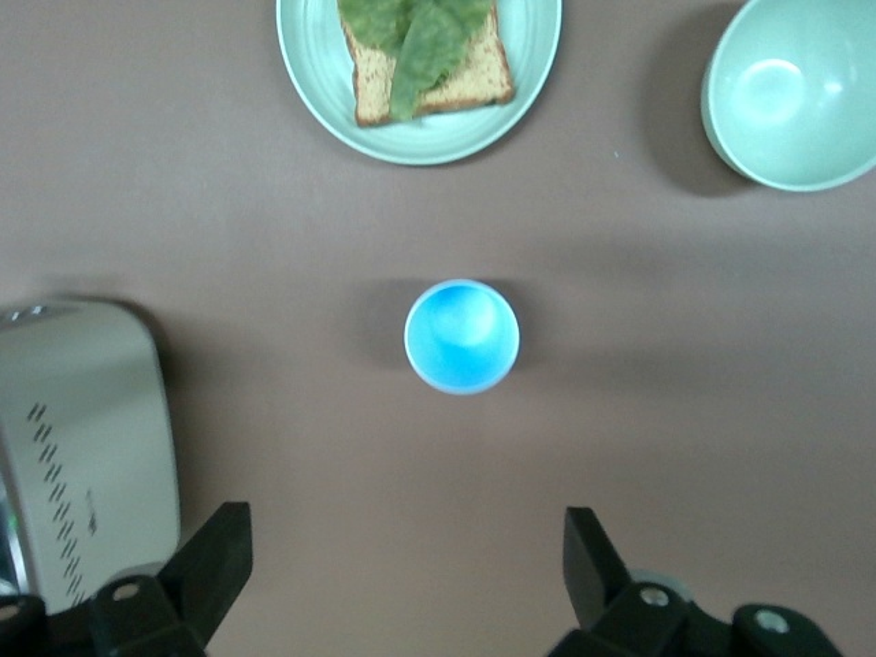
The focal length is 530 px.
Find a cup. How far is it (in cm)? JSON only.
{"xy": [460, 327], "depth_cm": 43.3}
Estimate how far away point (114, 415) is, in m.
0.383
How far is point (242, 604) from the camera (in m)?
0.511
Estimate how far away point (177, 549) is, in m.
0.500
